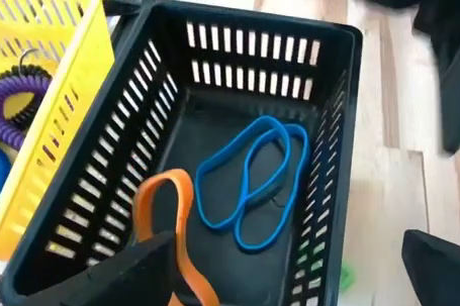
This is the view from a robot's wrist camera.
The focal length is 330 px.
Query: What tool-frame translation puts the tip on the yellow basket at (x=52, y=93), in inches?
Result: Left: 4.1 inches / up: 1.8 inches / forward: 2.0 inches.
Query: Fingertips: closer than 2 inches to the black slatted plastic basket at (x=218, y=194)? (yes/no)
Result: No.
